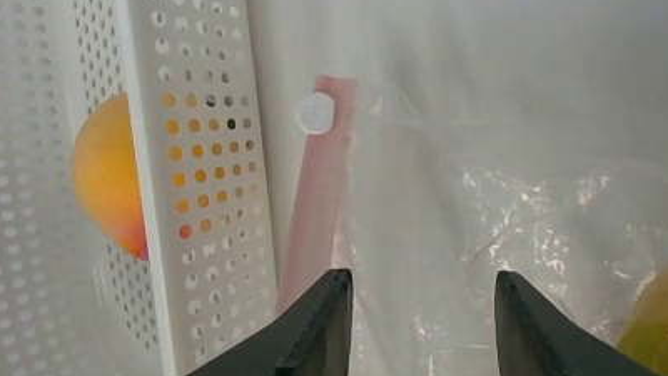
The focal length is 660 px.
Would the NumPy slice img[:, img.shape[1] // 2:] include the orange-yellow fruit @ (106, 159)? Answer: No
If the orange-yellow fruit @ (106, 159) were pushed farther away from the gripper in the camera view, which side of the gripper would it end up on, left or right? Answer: Left
